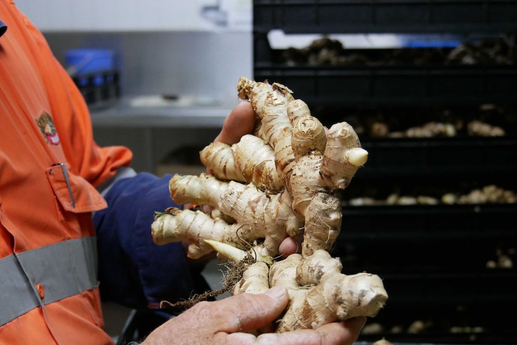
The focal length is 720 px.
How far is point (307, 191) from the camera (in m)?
0.661
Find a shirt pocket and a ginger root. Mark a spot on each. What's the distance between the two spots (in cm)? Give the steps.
Shirt pocket: pixel (74, 191), depth ≈ 79.5 cm
Ginger root: pixel (279, 209), depth ≈ 70.4 cm
Gap in the image plane ≈ 22.3 cm
Depth gap = 79.5 - 70.4 = 9.1 cm
Distance = √(gap in the image plane² + depth gap²) = √(22.3² + 9.1²) = 24.1 cm
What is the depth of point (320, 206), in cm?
64.8
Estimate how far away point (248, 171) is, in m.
0.746
